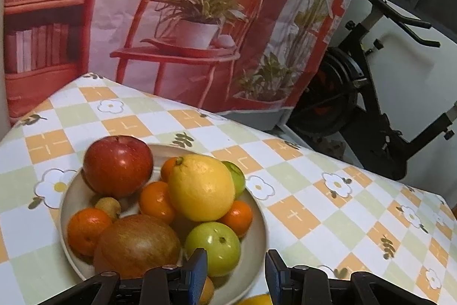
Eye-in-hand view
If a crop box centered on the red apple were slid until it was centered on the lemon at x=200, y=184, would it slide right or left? Right
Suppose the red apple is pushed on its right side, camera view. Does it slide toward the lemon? No
